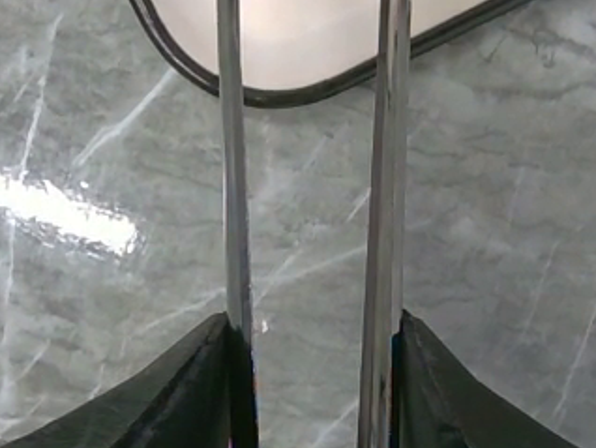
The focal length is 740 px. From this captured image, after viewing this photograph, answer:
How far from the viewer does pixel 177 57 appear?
0.229 meters

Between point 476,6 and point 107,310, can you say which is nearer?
point 476,6

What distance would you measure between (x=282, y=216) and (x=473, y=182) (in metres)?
0.067

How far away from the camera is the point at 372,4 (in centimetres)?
24.1

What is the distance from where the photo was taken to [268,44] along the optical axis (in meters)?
0.241

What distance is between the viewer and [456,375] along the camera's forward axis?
10.7 cm

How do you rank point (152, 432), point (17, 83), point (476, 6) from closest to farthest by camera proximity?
point (152, 432) → point (476, 6) → point (17, 83)

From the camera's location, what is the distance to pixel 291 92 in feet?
0.765

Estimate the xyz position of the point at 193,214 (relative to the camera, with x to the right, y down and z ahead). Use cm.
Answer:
(-3.5, -0.3, 25.6)

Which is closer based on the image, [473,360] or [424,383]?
[424,383]

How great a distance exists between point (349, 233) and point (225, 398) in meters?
0.128

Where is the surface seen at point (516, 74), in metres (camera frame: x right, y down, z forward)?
(0.075, -0.051, 0.249)

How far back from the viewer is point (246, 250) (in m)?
0.257

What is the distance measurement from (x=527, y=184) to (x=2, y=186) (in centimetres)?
18.0

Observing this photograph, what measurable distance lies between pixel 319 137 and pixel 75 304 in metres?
0.103

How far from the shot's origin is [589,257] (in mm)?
258

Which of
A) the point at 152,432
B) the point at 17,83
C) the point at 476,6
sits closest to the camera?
the point at 152,432

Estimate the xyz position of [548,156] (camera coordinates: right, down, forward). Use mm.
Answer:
(87, -23, 253)

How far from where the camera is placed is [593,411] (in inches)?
10.51

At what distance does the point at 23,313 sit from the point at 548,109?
195 mm

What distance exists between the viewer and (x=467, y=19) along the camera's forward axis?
0.758 ft

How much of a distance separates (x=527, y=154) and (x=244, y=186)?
3.88 inches

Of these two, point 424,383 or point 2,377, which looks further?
point 2,377
